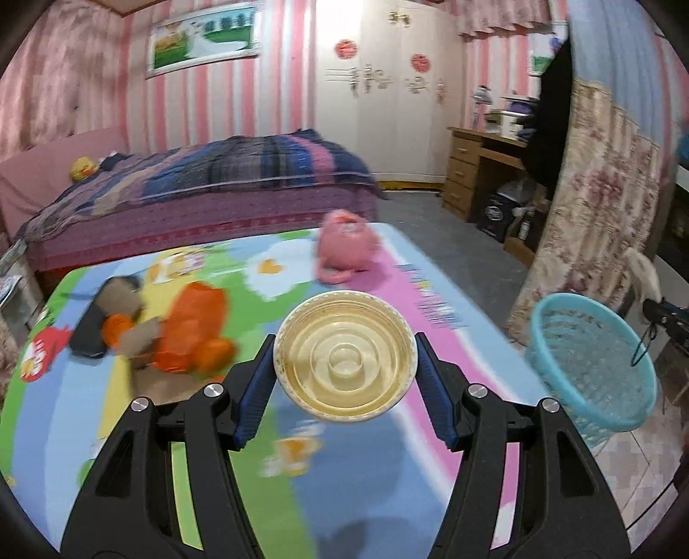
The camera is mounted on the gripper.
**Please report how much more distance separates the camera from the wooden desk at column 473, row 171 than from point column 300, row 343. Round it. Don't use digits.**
one hundred sixty-four centimetres

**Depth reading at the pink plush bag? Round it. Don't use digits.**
thirty-four centimetres

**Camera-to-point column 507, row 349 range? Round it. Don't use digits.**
twenty-six centimetres

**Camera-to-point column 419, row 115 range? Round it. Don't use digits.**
two hundred twenty-four centimetres

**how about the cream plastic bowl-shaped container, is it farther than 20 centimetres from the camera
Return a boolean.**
false

